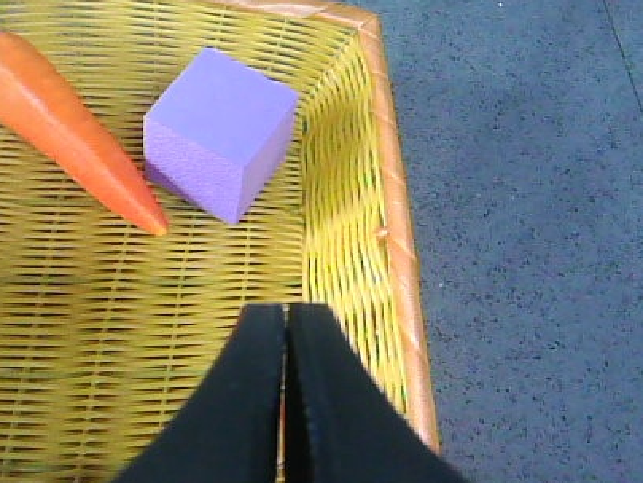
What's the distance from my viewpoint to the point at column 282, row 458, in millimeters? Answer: 111mm
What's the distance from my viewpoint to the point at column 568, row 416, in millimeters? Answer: 438mm
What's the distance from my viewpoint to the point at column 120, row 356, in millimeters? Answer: 389mm
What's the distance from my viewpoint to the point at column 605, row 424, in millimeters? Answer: 441mm
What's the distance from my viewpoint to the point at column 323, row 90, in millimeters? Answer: 473mm
